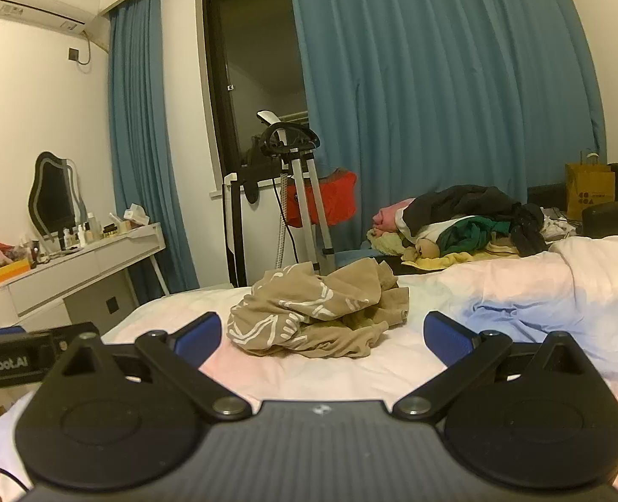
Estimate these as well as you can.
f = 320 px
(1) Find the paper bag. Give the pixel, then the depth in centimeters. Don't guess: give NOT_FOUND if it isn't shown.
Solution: 590,188, 103.9 cm
